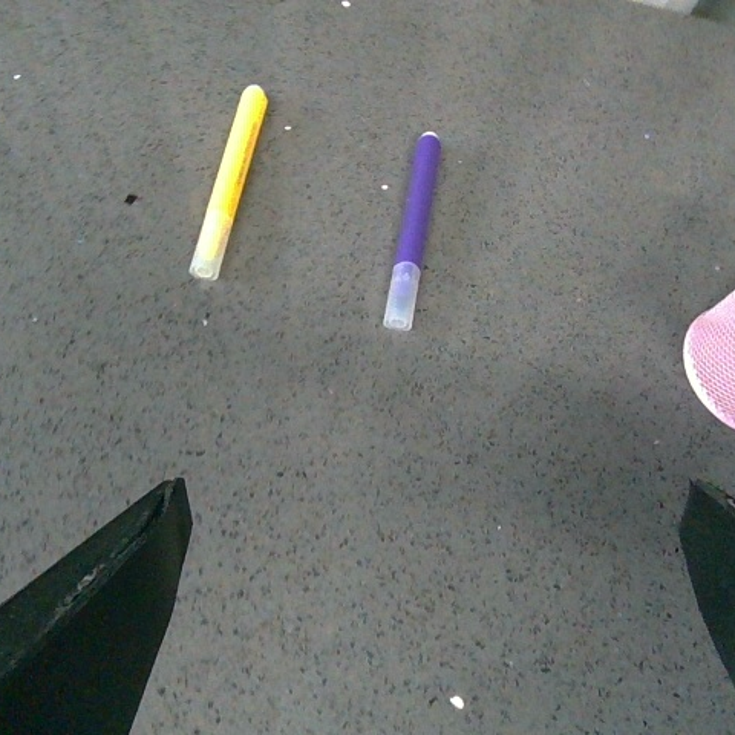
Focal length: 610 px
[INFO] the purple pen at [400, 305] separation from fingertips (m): 0.229
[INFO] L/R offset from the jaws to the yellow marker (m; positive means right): -0.091
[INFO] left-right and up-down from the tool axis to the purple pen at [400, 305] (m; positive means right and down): (0.006, 0.060)
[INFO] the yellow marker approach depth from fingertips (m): 0.256
